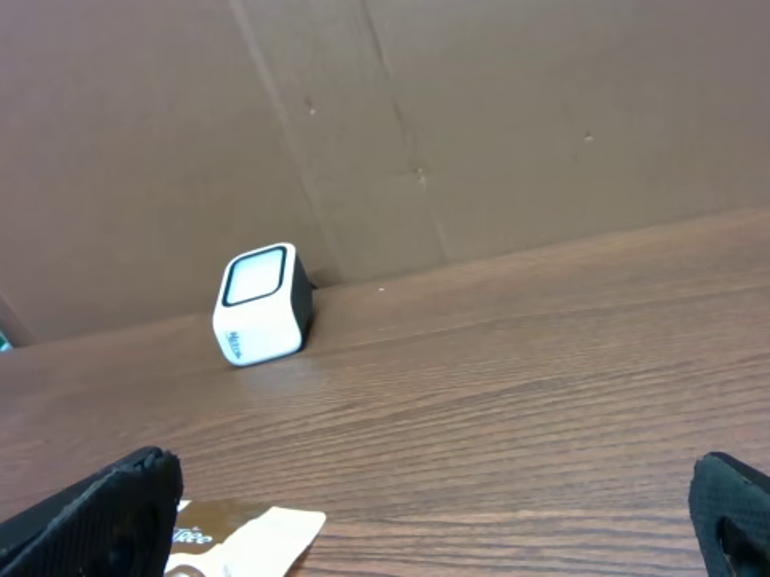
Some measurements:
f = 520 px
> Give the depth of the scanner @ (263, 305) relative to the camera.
55.0 cm
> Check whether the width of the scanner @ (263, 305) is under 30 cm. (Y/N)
Y
